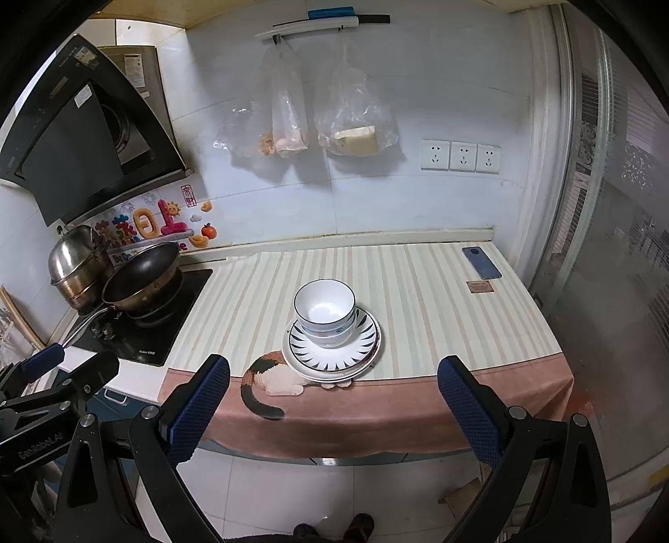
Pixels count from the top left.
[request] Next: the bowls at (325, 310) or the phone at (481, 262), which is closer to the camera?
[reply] It looks like the bowls is nearer.
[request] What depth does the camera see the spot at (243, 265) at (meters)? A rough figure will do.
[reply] 0.84 m from the camera.
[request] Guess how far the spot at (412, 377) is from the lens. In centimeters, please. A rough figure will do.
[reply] Estimated at 48 cm.
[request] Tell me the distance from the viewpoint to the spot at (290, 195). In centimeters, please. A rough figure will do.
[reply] About 75 cm.
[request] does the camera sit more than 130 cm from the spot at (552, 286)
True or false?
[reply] False.
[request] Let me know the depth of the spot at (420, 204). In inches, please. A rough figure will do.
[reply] Approximately 29 in.
